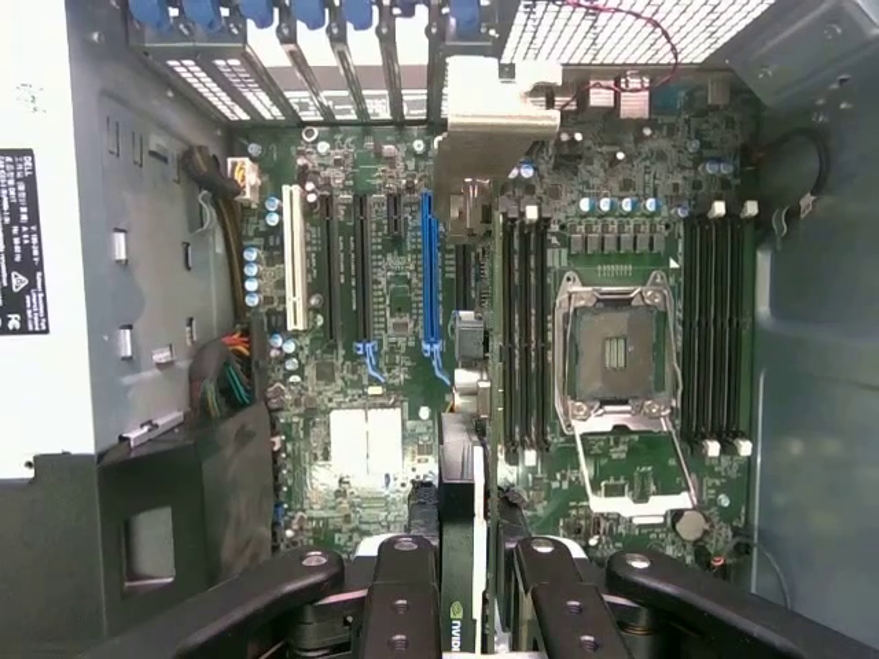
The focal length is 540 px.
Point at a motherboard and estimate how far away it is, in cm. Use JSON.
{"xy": [602, 287], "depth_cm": 33.8}
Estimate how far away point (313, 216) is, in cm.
33.1
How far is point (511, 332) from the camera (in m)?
0.339
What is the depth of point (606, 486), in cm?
35.0
